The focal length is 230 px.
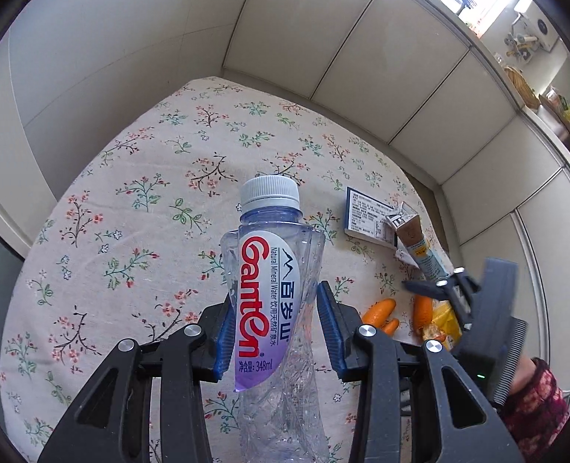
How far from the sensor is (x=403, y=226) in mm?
231

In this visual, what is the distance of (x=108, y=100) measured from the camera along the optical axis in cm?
27.6

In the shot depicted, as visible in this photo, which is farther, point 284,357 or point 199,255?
point 199,255

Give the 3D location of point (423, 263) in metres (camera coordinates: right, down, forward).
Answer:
(0.171, 0.039, 0.245)

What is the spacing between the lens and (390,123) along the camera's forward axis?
81.5cm

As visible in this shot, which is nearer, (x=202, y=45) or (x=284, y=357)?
(x=284, y=357)

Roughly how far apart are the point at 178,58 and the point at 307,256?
24.95 inches

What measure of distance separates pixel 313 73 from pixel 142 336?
3.025 feet

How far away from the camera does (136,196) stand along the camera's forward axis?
188 millimetres

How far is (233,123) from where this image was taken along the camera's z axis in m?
0.28

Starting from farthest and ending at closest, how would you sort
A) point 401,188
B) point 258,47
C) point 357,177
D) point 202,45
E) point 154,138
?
1. point 258,47
2. point 202,45
3. point 401,188
4. point 357,177
5. point 154,138

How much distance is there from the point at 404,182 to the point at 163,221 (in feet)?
1.37

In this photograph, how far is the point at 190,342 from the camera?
0.222 ft

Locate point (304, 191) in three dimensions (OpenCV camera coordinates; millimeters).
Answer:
(23, -48, 266)

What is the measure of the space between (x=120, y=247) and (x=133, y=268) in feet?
0.08

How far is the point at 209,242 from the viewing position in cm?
20.0

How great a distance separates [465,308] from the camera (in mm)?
169
